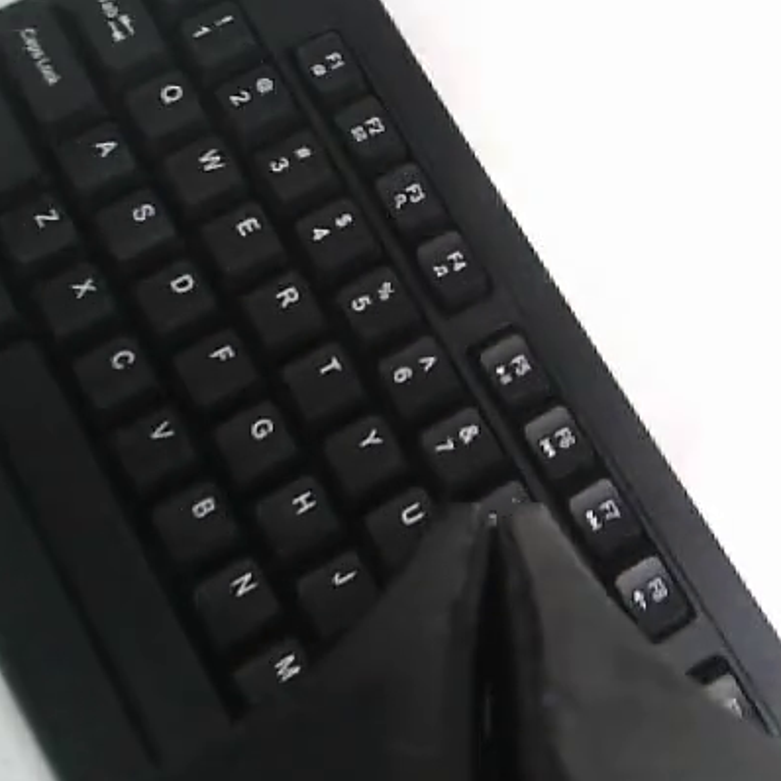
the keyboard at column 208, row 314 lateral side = left
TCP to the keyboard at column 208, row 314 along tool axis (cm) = 10.6
